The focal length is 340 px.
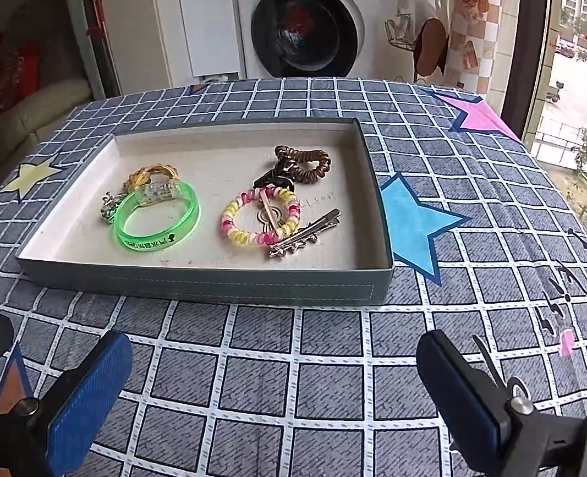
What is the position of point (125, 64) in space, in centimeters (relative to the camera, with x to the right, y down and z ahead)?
(-63.3, -66.8, 105.2)

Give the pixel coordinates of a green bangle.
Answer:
(157, 219)

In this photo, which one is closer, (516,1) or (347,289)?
(347,289)

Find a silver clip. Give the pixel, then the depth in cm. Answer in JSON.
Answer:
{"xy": [305, 235], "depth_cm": 25.2}

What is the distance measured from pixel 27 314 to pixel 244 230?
19.8cm

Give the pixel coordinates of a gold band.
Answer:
(153, 177)

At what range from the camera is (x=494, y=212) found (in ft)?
0.903

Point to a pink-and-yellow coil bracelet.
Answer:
(261, 215)

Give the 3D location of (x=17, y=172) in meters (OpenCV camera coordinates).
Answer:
(-0.424, -0.103, 0.386)

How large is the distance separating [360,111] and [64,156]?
1.415 ft

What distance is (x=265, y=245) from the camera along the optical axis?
25.3 centimetres

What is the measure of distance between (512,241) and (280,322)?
0.682ft

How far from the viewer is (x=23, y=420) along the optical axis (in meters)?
0.051

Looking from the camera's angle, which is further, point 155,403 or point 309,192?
point 309,192

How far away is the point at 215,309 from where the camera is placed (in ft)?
0.716

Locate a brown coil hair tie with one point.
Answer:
(305, 162)

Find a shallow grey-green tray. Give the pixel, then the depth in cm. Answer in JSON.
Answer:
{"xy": [204, 286], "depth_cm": 20.8}

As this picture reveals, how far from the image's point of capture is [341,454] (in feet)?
0.488

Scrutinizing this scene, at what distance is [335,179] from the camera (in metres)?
0.313

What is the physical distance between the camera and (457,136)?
0.383 metres

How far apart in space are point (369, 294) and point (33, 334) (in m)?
0.249

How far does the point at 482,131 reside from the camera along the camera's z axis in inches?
15.81

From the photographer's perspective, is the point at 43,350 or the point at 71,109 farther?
the point at 71,109
